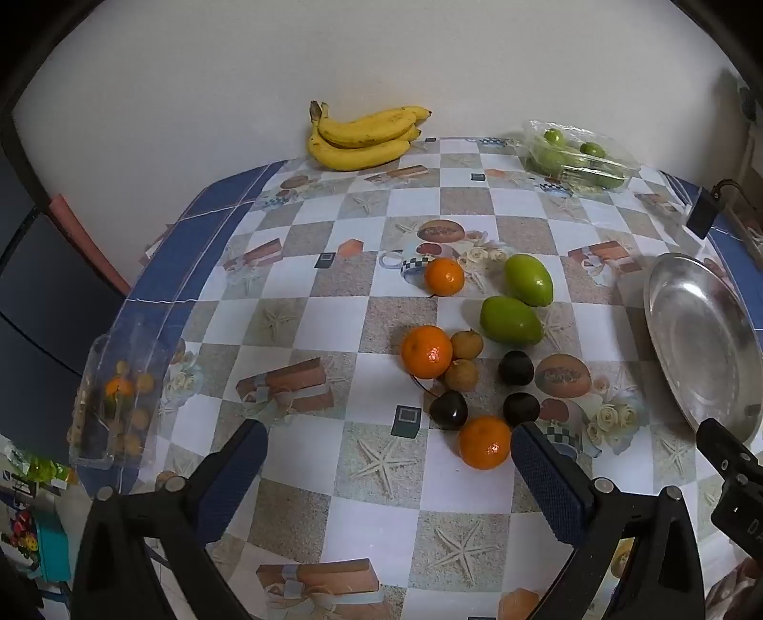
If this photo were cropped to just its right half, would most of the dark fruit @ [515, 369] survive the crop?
yes
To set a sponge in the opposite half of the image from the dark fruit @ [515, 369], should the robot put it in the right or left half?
left
